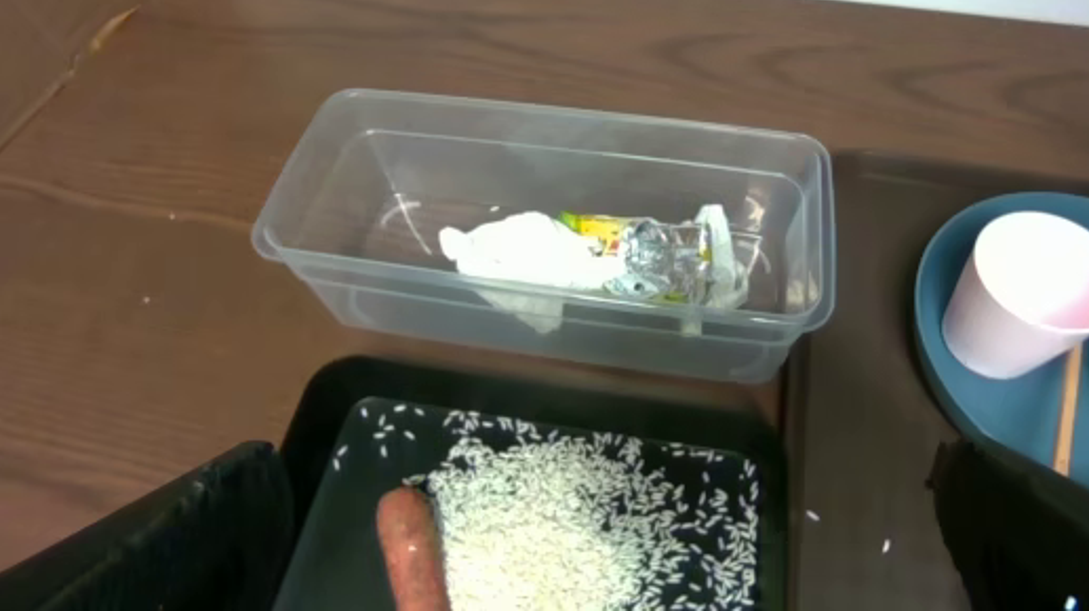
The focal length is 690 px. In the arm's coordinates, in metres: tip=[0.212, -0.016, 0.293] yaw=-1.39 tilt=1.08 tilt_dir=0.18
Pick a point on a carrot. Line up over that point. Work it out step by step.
Carrot: at (411, 550)
Where the gripper would land: below the image
Offset right in the image ≈ -0.096 m
Offset up in the image ≈ 0.043 m
Image right, in the arm's axes = (cos(yaw), sin(yaw)) = (cos(-1.39), sin(-1.39)) = (0.180, -0.984)
Image up, in the arm's axes = (-sin(yaw), cos(yaw)) = (0.984, 0.180)
Move = offset right · image right + offset up · image up = -0.096 · (0.180, -0.984) + 0.043 · (0.984, 0.180) = (0.025, 0.102) m
New position = tip + move = (0.212, -0.016) + (0.025, 0.102) = (0.237, 0.086) m
Distance to move = √(0.025² + 0.102²) = 0.105 m
Lined up before the move (within 0.02 m)? 0.105 ≥ 0.02, so no
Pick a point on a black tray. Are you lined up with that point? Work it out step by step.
Black tray: at (335, 470)
Where the gripper would land: below the image
Offset right in the image ≈ -0.154 m
Offset up in the image ≈ 0.090 m
Image right, in the arm's axes = (cos(yaw), sin(yaw)) = (cos(-1.39), sin(-1.39)) = (0.180, -0.984)
Image up, in the arm's axes = (-sin(yaw), cos(yaw)) = (0.984, 0.180)
Move = offset right · image right + offset up · image up = -0.154 · (0.180, -0.984) + 0.090 · (0.984, 0.180) = (0.061, 0.168) m
New position = tip + move = (0.212, -0.016) + (0.061, 0.168) = (0.273, 0.152) m
Distance to move = √(0.061² + 0.168²) = 0.179 m
Lined up (within 0.02 m)? 0.179 ≥ 0.02, so no
